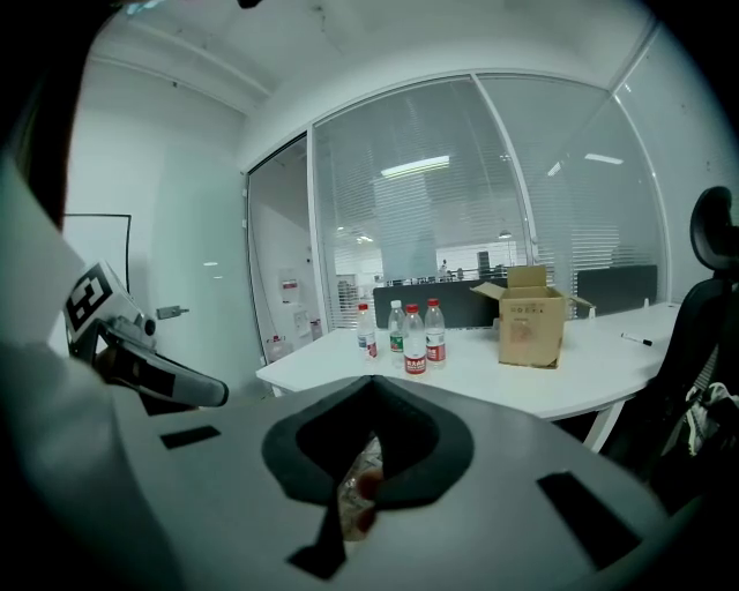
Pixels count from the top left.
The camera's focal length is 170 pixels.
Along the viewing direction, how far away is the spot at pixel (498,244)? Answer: 0.766 m.
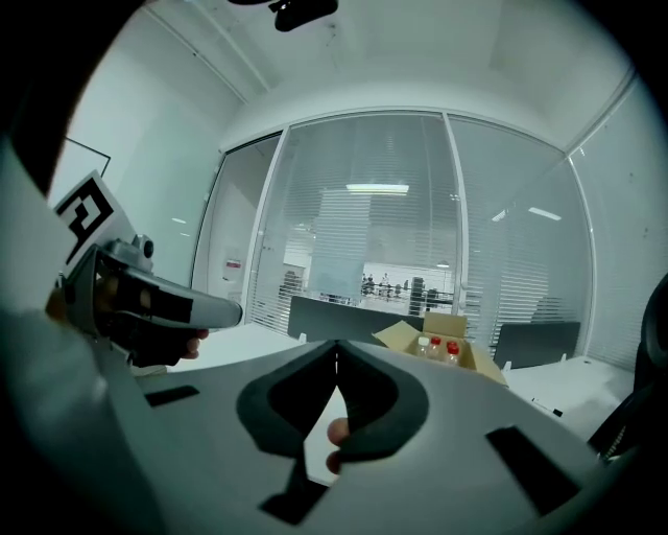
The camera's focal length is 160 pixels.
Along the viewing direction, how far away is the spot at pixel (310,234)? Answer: 0.944 m.
